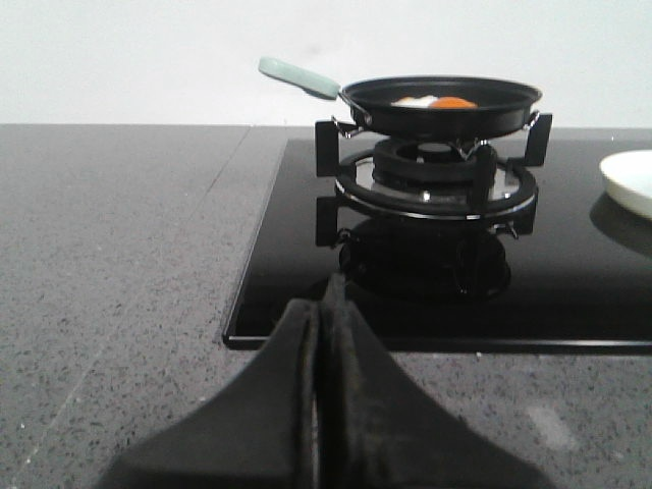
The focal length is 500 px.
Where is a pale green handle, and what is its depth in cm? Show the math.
Location: (299, 75)
Opposite edges: (259, 64), (339, 94)
Span in pixels = √((339 - 259)² + (94 - 64)²) = 85 px
Real span ≈ 6.2 cm
Depth = focal length × real span / span in pixels = 500 × 6.2 / 85 = 36.5 cm
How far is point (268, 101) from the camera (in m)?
0.71
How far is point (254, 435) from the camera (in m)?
0.06
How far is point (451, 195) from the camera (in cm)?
40.7
